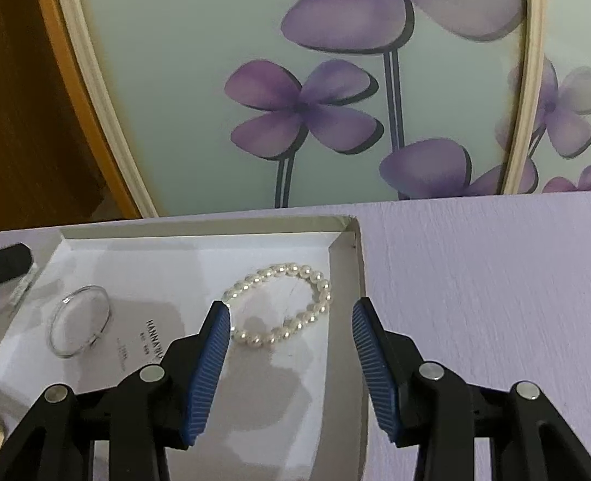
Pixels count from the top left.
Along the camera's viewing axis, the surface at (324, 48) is 0.473m out.
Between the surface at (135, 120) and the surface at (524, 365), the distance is 0.682m.
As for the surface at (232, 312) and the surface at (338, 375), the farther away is the surface at (232, 312).
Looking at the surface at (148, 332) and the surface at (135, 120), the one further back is the surface at (135, 120).
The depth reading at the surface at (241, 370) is 0.195m.
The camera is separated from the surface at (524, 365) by 0.164m.
